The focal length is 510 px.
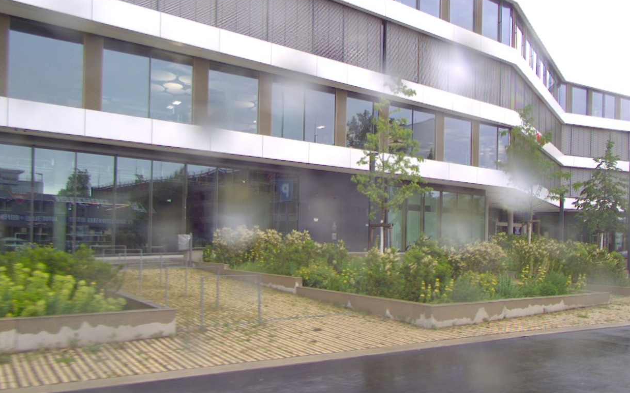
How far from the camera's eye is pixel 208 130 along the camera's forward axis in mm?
23942

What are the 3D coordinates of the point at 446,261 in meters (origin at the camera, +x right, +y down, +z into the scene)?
(3.28, 1.55, 12.60)

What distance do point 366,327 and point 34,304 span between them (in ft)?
15.5

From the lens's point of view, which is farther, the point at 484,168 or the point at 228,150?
the point at 484,168

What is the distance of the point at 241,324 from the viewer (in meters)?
7.82

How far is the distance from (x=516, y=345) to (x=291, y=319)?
4.59 meters

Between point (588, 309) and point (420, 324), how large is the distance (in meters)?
4.19

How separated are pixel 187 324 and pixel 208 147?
56.1 ft

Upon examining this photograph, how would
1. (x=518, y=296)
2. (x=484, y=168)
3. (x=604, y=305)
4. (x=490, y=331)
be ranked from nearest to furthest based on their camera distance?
(x=490, y=331) < (x=518, y=296) < (x=604, y=305) < (x=484, y=168)

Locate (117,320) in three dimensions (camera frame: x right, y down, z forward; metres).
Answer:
(-2.69, 1.62, 6.82)

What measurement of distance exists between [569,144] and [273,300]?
172ft

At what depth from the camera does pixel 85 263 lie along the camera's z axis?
8288 mm

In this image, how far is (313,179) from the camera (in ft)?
95.0

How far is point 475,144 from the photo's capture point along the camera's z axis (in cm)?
3495

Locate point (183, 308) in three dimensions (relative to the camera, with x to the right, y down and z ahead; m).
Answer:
(-2.39, 1.95, 9.09)

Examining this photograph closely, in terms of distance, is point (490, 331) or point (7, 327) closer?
point (7, 327)

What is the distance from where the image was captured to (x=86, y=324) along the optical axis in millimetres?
6581

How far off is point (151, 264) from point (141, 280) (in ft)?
13.6

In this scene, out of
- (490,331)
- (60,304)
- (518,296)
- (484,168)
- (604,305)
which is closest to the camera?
(60,304)

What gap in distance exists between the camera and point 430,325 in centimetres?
827

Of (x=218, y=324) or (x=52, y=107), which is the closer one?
(x=218, y=324)

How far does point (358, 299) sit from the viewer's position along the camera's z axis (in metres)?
9.87

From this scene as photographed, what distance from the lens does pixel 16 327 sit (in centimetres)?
611
